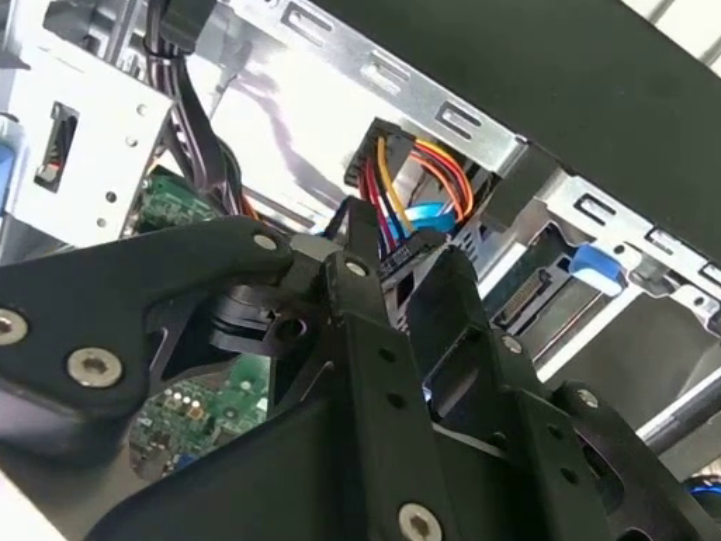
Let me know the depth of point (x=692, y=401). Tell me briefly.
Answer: About 0.191 metres.
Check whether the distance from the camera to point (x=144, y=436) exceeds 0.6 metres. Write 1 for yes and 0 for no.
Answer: 0
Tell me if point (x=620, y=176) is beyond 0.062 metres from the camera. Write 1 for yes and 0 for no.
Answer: 1
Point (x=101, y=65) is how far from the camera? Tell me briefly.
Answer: Roughly 0.148 metres.
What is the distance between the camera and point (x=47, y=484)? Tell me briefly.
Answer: 0.062 metres from the camera.
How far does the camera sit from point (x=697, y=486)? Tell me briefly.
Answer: Approximately 0.433 metres.
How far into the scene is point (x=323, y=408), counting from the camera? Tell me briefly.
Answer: Around 0.082 metres.
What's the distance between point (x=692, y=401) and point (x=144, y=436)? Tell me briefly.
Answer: Roughly 0.389 metres in a straight line.
